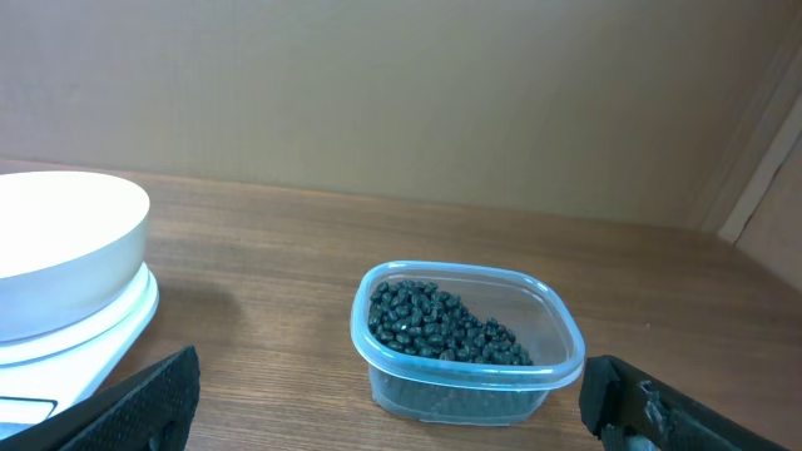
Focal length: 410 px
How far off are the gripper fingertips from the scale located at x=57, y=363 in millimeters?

approximately 293mm

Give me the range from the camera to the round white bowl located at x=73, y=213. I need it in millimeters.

approximately 357mm

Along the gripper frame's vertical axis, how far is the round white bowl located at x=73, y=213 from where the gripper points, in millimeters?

68mm down

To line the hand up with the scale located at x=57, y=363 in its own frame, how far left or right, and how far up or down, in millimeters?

229mm left; 126mm down

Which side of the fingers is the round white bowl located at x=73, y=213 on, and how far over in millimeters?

289mm left

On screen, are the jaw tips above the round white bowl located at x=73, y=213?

no

